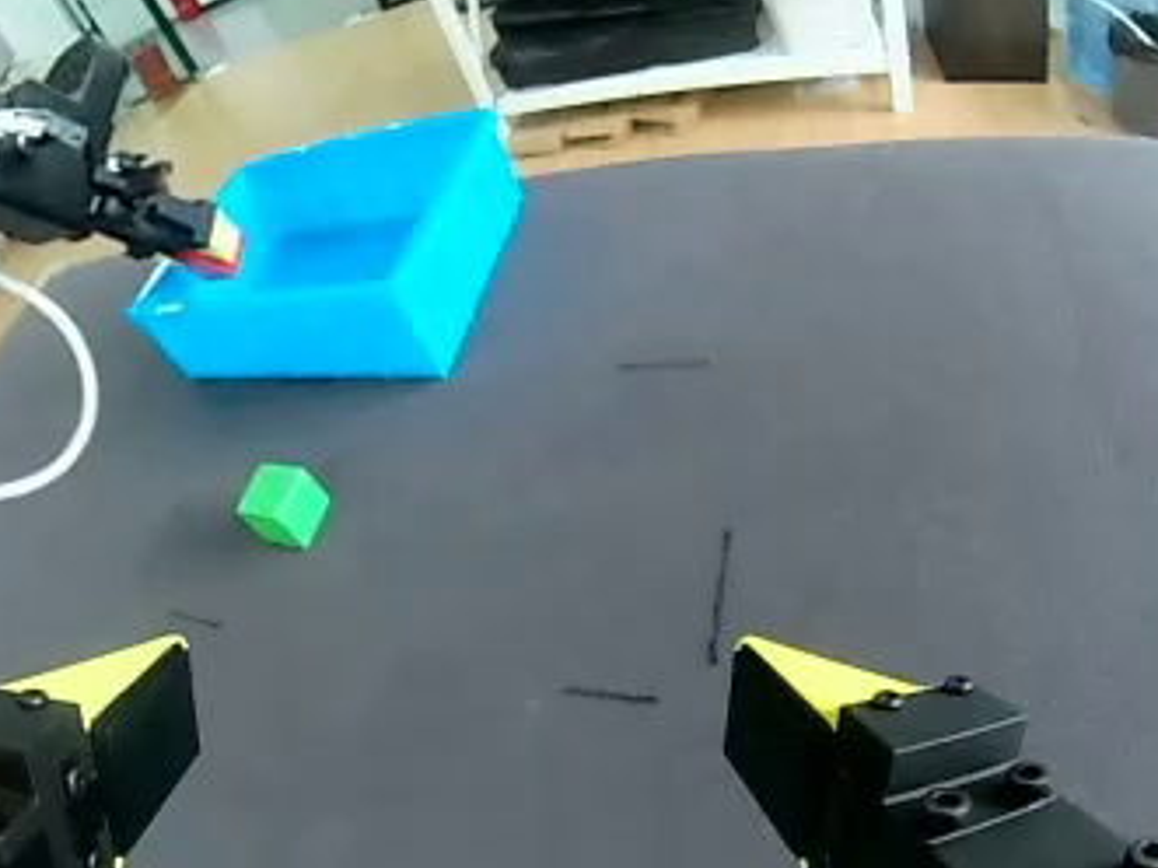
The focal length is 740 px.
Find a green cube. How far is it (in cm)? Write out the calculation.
Position in the image: (285, 502)
Edge pixels: (244, 484), (323, 523)
Size in the image = √((323 − 244)² + (523 − 484)²) = 88 px
True size ≈ 4.5 cm
Distance = focal length × true size ÷ size in the image = 740 × 4.5 ÷ 88 = 37.8 cm
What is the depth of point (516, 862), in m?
0.227
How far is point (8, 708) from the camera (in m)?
0.068
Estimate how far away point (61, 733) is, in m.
0.067
